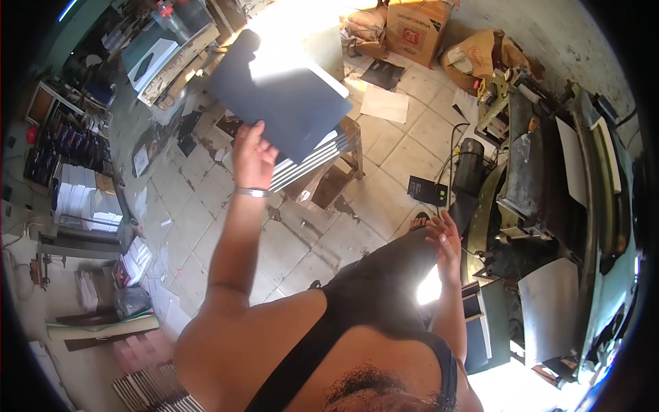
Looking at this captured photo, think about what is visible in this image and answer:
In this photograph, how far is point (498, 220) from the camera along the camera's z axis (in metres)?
0.69

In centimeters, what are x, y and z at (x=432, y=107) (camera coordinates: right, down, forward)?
(67.4, -60.9, 108.7)

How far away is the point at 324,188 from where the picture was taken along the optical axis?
903 millimetres

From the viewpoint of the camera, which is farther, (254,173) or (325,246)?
(325,246)

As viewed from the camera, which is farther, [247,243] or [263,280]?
[263,280]

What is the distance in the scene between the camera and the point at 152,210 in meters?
1.19

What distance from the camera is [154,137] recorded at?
1248mm

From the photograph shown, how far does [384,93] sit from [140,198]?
6.290 ft

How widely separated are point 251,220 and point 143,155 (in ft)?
5.44

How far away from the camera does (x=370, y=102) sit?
114.2 centimetres

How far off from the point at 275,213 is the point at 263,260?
0.28 m

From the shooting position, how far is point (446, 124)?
1061 millimetres

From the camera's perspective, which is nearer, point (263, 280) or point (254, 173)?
point (254, 173)

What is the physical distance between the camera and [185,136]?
126.5 centimetres

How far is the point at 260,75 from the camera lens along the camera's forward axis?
29.7 cm

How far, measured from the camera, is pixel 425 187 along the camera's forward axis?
1.06 meters

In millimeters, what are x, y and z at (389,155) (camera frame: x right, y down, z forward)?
(357, -277, 1106)

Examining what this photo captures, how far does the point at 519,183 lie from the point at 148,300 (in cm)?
197.8

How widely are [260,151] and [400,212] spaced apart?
0.87 m

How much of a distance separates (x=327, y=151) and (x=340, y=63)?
0.87 meters

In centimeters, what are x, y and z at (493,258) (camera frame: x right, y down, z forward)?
(72.4, 22.3, 67.4)
